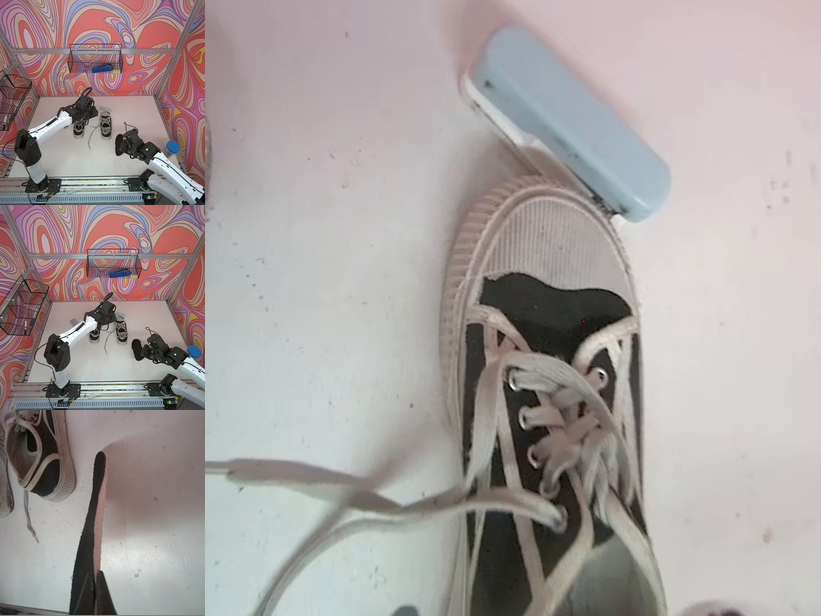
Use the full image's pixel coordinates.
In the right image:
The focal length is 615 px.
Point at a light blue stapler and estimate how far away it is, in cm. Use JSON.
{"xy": [565, 122], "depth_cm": 27.2}
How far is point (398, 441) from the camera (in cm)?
26.6
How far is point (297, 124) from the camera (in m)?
0.259
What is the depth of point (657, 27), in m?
0.359
